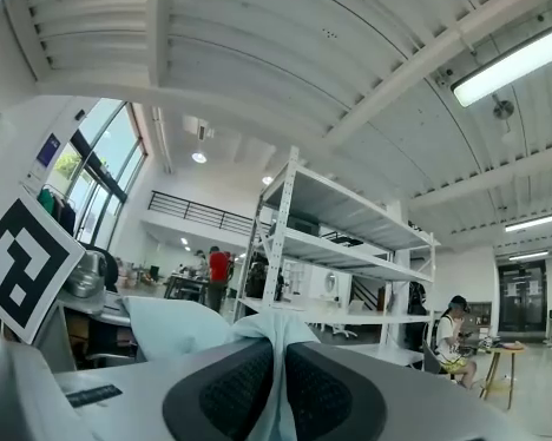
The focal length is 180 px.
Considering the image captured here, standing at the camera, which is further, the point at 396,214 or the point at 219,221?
the point at 219,221

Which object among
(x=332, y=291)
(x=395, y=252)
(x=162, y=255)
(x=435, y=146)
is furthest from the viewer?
(x=162, y=255)

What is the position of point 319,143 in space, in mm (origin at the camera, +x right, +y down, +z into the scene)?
(488, -901, 1982)

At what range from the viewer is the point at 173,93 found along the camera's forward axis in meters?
1.463

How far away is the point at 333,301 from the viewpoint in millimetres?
4000

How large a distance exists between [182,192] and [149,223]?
169.9cm

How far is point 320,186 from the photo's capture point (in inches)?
47.91

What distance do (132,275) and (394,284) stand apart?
6.571 m

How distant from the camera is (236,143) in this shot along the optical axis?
5633 millimetres

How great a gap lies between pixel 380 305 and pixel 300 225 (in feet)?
16.326

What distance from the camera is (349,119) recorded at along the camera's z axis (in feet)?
5.310

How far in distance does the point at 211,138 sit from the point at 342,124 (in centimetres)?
503.1

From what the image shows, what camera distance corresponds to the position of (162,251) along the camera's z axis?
6290 mm

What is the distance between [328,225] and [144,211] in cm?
685.7

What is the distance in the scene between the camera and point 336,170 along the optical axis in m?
2.155

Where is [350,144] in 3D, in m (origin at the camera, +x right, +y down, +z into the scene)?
(0.904, -0.952, 2.042)

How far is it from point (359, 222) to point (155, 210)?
703.5 centimetres

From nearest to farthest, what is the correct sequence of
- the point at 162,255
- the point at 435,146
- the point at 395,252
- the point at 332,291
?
the point at 435,146 < the point at 395,252 < the point at 332,291 < the point at 162,255

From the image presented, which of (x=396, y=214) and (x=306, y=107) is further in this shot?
(x=396, y=214)

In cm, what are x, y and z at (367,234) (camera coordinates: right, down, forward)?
(100.9, 13.2, 182.9)

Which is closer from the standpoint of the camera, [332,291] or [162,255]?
[332,291]

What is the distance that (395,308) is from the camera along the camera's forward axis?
5.980 feet

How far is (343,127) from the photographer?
1.707m
